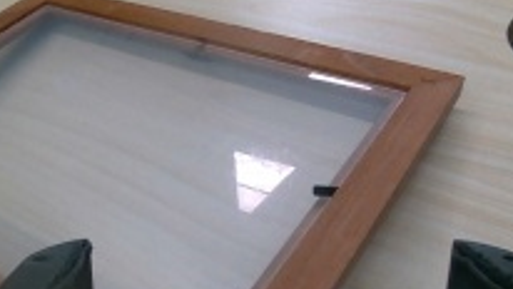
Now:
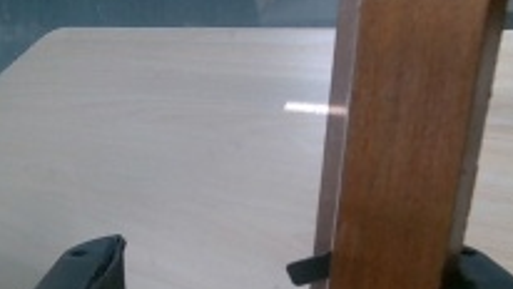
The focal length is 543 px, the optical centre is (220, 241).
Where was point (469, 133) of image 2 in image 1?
moved
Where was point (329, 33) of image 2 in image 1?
out of view
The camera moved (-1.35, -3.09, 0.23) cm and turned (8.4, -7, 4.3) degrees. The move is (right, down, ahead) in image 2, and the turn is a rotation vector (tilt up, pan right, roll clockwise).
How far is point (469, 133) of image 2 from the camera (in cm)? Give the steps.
Match in image 1: it moved, so can't triangulate
Depth ≈ 7.0 cm
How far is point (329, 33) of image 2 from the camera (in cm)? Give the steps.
Match in image 1: out of view, so can't triangulate
Depth ≈ 8.0 cm
